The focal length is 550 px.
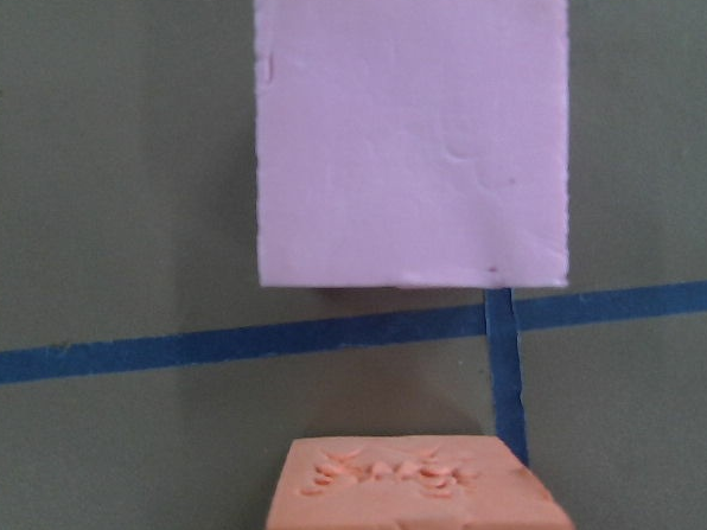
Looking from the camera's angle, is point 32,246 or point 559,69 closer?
point 559,69

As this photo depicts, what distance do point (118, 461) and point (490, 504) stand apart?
0.360ft

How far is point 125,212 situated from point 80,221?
0.52 inches

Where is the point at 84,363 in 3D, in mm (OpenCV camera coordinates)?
(-77, 28, 158)

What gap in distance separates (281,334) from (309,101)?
0.082 m

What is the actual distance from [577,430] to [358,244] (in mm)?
112

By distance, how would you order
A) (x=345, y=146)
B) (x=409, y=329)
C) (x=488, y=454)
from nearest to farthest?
1. (x=345, y=146)
2. (x=488, y=454)
3. (x=409, y=329)

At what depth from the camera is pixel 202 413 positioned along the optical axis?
6.38 inches

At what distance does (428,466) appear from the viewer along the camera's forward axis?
12.7 cm

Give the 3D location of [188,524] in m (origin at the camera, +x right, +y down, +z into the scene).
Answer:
(-0.049, 0.077, 0.163)

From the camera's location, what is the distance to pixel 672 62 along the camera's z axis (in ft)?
0.541

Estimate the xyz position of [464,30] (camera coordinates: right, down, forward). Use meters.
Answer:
(0.019, -0.041, 0.096)

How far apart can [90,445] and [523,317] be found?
132 mm

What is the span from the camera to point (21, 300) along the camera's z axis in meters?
0.163

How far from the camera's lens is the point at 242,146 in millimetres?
163

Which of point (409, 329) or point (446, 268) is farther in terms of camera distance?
point (409, 329)

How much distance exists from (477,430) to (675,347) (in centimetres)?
6.7

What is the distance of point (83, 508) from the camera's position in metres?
0.159

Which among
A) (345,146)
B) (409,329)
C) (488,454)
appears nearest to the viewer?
(345,146)

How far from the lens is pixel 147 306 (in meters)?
0.164

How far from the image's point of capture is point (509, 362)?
16.2 cm

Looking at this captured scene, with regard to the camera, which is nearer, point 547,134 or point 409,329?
point 547,134

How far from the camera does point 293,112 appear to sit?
96 millimetres
